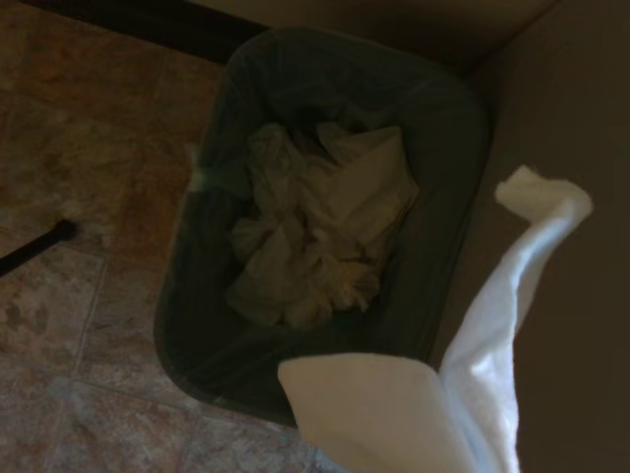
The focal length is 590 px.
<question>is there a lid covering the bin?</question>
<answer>no, it's open</answer>
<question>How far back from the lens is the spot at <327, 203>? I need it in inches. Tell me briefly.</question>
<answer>Somewhere near 29.3 inches.</answer>
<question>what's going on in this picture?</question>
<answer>a crumpled white tissue or paper towel is up close over a dark lined bin that has more crumpled paper in it, next to a wall on a brownish tiled floor.</answer>
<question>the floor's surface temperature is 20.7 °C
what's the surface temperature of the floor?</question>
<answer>20.7 °C</answer>
